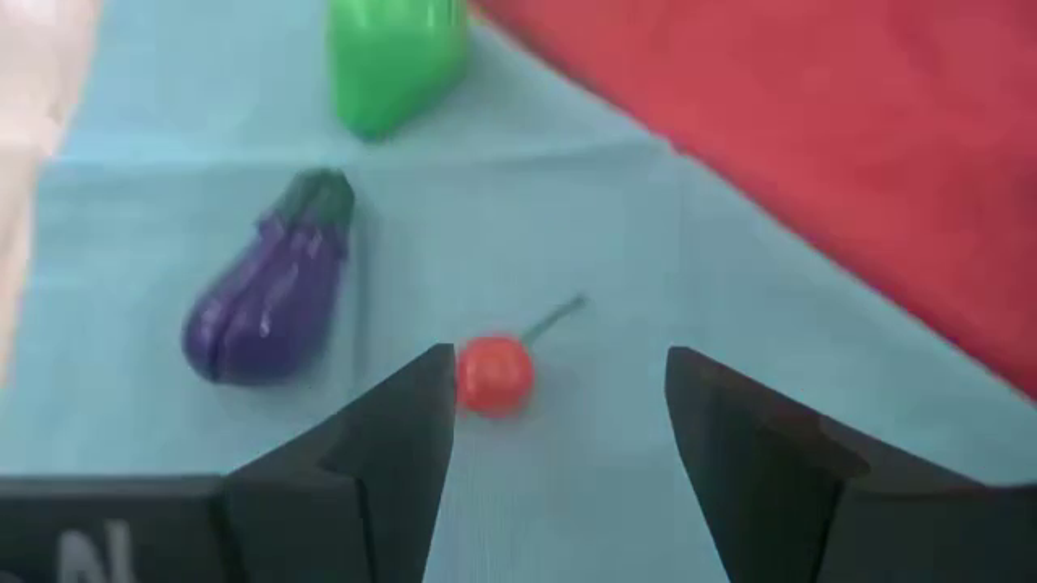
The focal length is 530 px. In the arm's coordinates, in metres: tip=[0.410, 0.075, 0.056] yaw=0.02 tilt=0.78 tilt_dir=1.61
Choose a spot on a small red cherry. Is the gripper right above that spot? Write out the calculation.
Small red cherry: at (495, 374)
Spot straight below the gripper: (554, 427)
Offset right in the picture ≈ -0.018 m
Offset up in the picture ≈ 0.011 m
Picture right, in the arm's axes = (cos(yaw), sin(yaw)) = (cos(0.02), sin(0.02)) = (1.000, 0.020)
Picture up, in the arm's axes = (-sin(yaw), cos(yaw)) = (-0.020, 1.000)
Move = offset right * picture right + offset up * picture up = -0.018 * (1.000, 0.020) + 0.011 * (-0.020, 1.000) = (-0.018, 0.011) m
Goal = tip + move = (0.410, 0.075) + (-0.018, 0.011) = (0.392, 0.086) m
Distance to move = sqrt((-0.018)^2 + 0.011^2) = 0.021 m
Lined up (within 0.02 m)? 0.021 >= 0.02, so no
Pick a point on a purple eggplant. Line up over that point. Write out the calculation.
Purple eggplant: at (273, 285)
Spot straight below the gripper: (554, 427)
Offset right in the picture ≈ -0.080 m
Offset up in the picture ≈ 0.034 m
Picture right, in the arm's axes = (cos(yaw), sin(yaw)) = (cos(0.02), sin(0.02)) = (1.000, 0.020)
Picture up, in the arm's axes = (-sin(yaw), cos(yaw)) = (-0.020, 1.000)
Move = offset right * picture right + offset up * picture up = -0.080 * (1.000, 0.020) + 0.034 * (-0.020, 1.000) = (-0.081, 0.032) m
Goal = tip + move = (0.410, 0.075) + (-0.081, 0.032) = (0.329, 0.107) m
Distance to move = sqrt((-0.081)^2 + 0.032^2) = 0.087 m
Lined up already (within 0.02 m)? 0.087 >= 0.02, so no
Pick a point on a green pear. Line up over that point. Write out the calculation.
Green pear: at (394, 57)
Spot straight below the gripper: (554, 427)
Offset right in the picture ≈ -0.054 m
Offset up in the picture ≈ 0.118 m
Picture right, in the arm's axes = (cos(yaw), sin(yaw)) = (cos(0.02), sin(0.02)) = (1.000, 0.020)
Picture up, in the arm's axes = (-sin(yaw), cos(yaw)) = (-0.020, 1.000)
Move = offset right * picture right + offset up * picture up = -0.054 * (1.000, 0.020) + 0.118 * (-0.020, 1.000) = (-0.056, 0.117) m
Goal = tip + move = (0.410, 0.075) + (-0.056, 0.117) = (0.354, 0.192) m
Distance to move = sqrt((-0.056)^2 + 0.117^2) = 0.130 m
Lined up already (within 0.02 m)? 0.130 >= 0.02, so no
